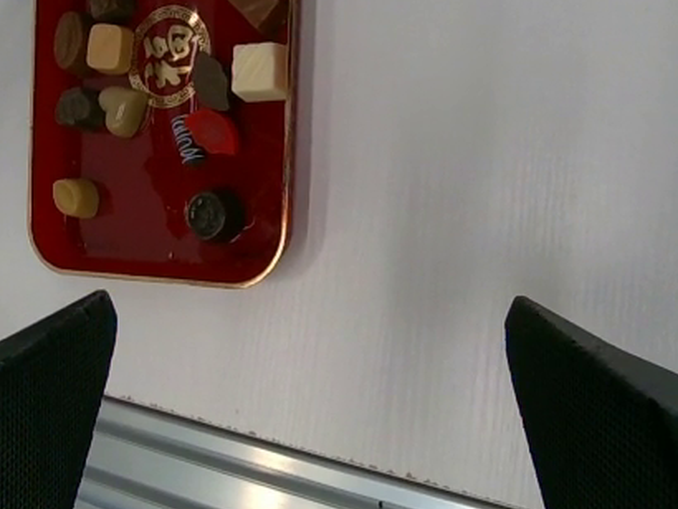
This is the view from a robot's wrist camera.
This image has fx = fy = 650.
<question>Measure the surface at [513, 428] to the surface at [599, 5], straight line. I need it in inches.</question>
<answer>7.1 in</answer>
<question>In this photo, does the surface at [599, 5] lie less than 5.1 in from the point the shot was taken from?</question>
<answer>nope</answer>
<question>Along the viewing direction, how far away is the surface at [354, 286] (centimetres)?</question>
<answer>30.9 cm</answer>
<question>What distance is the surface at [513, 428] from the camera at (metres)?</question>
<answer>0.282 m</answer>
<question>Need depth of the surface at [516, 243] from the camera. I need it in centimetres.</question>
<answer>27.9 cm</answer>
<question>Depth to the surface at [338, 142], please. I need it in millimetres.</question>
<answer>310 mm</answer>
